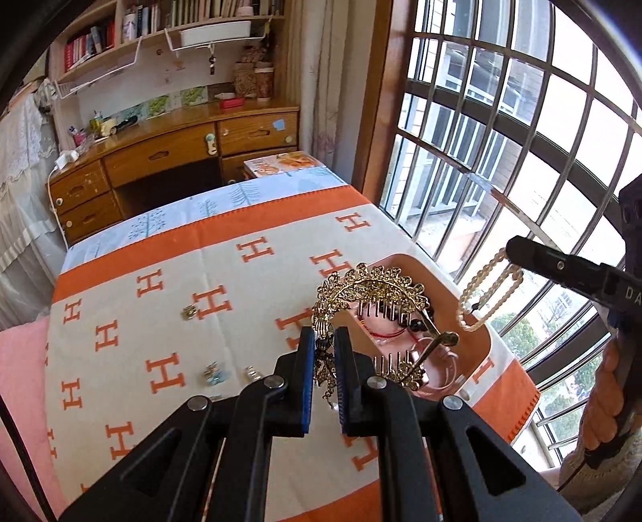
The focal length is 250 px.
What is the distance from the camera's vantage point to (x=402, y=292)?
14.2 cm

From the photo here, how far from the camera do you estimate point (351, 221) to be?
1.397 feet

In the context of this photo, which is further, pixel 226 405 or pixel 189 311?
pixel 189 311

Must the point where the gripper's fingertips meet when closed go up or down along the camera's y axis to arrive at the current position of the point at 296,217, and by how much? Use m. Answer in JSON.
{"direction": "up", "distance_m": 0.130}

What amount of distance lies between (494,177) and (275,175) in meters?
0.574

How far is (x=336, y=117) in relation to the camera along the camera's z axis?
34.82 inches

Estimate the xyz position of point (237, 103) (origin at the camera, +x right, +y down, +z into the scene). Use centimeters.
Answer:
(-35.7, -73.2, 84.5)

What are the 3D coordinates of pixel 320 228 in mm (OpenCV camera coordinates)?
(2, -74, 408)

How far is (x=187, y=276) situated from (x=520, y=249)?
377 mm

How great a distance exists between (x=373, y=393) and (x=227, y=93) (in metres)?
1.469

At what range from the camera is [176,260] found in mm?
339

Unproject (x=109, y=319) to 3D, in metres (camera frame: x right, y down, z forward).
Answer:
(-0.305, 0.069, 0.256)

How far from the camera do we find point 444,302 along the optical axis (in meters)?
0.286

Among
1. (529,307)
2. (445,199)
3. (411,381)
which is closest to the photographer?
(411,381)

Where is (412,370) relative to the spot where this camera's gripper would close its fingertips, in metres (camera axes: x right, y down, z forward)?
(0.056, 0.024, 0.003)

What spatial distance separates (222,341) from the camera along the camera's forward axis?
10.39 inches

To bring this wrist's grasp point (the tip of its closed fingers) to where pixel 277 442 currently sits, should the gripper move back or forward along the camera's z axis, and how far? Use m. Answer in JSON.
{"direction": "forward", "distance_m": 0.065}

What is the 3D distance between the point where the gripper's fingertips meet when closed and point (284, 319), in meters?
0.167

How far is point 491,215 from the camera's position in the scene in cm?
53.7

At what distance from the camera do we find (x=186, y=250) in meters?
0.355

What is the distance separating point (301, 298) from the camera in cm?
31.3

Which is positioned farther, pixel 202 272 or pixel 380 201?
pixel 380 201

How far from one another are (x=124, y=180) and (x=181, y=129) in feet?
1.063

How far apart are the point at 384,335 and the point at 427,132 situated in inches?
28.11

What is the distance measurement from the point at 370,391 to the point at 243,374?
0.203 m

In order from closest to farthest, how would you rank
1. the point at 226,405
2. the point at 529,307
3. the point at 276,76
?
the point at 226,405 < the point at 529,307 < the point at 276,76

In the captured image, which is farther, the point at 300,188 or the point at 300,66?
the point at 300,66
